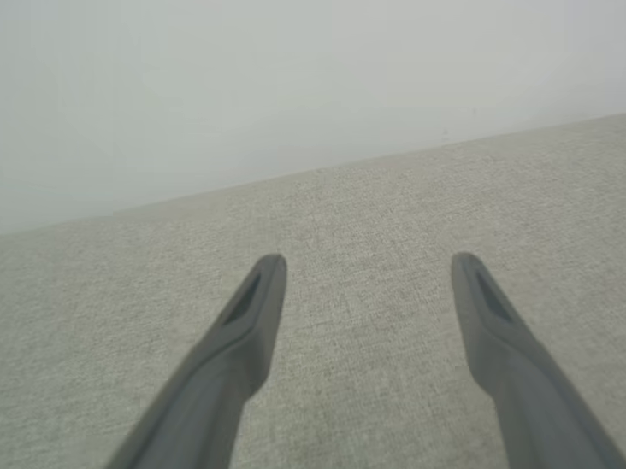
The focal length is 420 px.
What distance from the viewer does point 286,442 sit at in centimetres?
14.9

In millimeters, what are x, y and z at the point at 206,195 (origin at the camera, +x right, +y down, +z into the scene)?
(-83, -32, 355)

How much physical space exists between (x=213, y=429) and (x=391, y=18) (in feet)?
1.55

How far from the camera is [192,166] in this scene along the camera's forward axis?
0.51m

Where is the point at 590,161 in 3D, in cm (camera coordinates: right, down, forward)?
(20.0, -5.3, 27.3)

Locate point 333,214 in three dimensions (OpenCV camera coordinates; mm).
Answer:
(14, -13, 271)

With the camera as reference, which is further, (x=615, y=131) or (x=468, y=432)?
(x=615, y=131)

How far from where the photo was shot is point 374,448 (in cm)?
13.9

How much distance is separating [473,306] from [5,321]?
0.835 feet

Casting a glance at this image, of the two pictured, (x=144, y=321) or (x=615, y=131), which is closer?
(x=144, y=321)

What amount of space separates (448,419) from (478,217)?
132 millimetres

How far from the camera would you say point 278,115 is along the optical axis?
1.616ft

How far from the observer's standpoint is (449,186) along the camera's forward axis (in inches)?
11.03

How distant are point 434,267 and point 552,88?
1.456 feet

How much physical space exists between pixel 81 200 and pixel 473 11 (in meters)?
0.49

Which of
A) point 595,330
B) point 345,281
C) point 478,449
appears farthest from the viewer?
point 345,281

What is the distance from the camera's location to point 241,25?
0.44 meters

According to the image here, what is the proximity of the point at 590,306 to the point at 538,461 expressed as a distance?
0.14 metres

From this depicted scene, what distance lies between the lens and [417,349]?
16.7 cm

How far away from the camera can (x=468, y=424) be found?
0.453 feet

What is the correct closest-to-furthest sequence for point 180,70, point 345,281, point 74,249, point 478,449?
point 478,449 < point 345,281 < point 74,249 < point 180,70

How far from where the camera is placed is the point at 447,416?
0.14m
